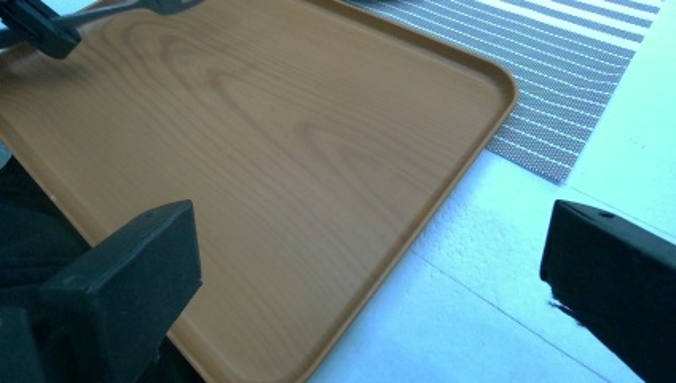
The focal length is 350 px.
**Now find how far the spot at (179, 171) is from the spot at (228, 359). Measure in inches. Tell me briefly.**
The spot at (228, 359) and the spot at (179, 171) sit about 5.0 in from each other.

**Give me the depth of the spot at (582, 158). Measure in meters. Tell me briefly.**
Along the camera's viewing axis, the spot at (582, 158) is 0.220 m out.

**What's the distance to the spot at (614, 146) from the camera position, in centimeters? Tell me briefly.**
From where the picture was taken, the spot at (614, 146) is about 22.3 cm away.

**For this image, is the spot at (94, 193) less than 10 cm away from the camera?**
No.

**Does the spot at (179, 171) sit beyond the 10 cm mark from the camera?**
Yes.

